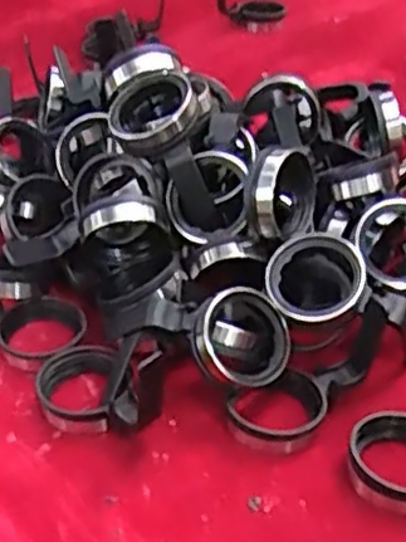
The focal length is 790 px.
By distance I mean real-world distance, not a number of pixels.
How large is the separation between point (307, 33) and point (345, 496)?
2.774ft

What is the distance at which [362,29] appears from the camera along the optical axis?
3.952ft

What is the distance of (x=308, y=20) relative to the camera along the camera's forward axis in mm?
1236

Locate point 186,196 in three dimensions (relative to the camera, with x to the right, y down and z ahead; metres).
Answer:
(-0.013, -0.058, 0.626)

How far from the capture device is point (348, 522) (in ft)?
1.604

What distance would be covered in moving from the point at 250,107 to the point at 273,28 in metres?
0.515

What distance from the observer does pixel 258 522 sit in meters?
0.483

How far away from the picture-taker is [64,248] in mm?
623

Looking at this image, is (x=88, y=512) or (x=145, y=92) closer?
(x=88, y=512)

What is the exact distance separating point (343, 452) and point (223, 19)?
81.9cm

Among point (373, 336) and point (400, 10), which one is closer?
point (373, 336)

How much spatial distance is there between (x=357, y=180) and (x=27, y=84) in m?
0.514

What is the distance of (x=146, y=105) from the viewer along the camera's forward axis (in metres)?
0.670

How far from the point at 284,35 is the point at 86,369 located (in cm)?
76.1

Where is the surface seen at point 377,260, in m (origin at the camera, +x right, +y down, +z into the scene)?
(0.147, -0.007, 0.682)

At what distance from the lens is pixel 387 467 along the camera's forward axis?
0.512 m

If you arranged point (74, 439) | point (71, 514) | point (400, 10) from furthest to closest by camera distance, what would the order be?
point (400, 10)
point (74, 439)
point (71, 514)

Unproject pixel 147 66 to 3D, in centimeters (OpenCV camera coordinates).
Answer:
(-4.6, -16.5, 65.5)

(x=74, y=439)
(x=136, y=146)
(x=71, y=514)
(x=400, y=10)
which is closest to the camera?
(x=71, y=514)

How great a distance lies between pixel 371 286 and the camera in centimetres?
56.4

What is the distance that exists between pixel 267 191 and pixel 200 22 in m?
0.669

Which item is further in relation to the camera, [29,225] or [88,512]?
[29,225]

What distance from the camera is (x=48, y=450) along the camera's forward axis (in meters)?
0.520
